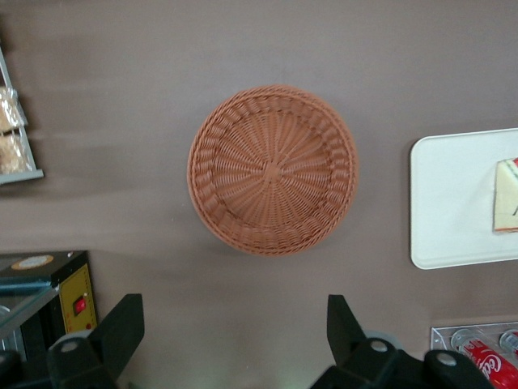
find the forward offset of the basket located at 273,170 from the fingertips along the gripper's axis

about 42.9 cm

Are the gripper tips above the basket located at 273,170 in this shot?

no

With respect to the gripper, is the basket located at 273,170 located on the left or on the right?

right

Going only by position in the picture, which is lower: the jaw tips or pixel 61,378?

pixel 61,378

